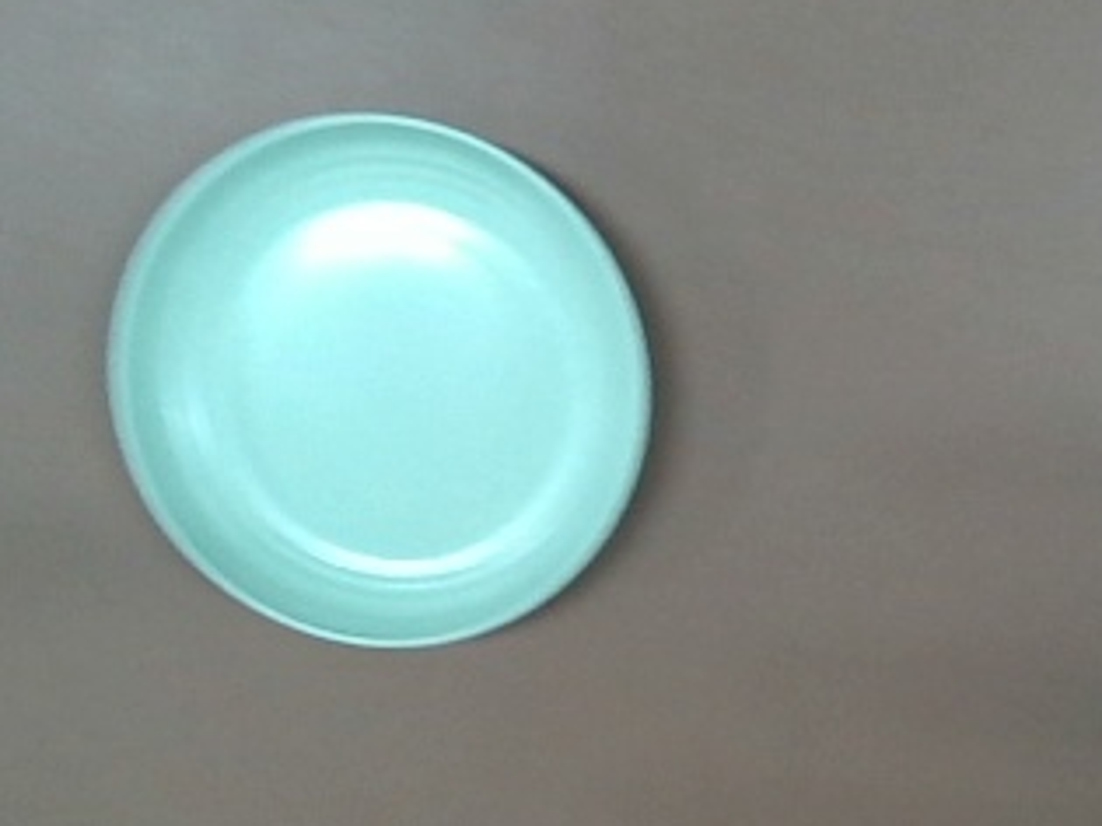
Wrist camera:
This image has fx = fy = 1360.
Query: Do you know how wide the green plate at column 376, row 383 is, in centimetres? Leave out the unit.
Result: 20.3
